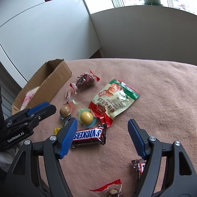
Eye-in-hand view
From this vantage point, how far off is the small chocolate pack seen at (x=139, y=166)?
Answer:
9.7 cm.
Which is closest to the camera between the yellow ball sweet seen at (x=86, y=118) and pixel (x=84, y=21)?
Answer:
The yellow ball sweet seen at (x=86, y=118).
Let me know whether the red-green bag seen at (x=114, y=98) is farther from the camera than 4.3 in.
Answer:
Yes.
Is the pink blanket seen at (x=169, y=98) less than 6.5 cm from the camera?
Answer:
No.
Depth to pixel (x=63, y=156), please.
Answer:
6.4 cm.
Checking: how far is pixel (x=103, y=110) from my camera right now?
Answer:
17.6 cm.
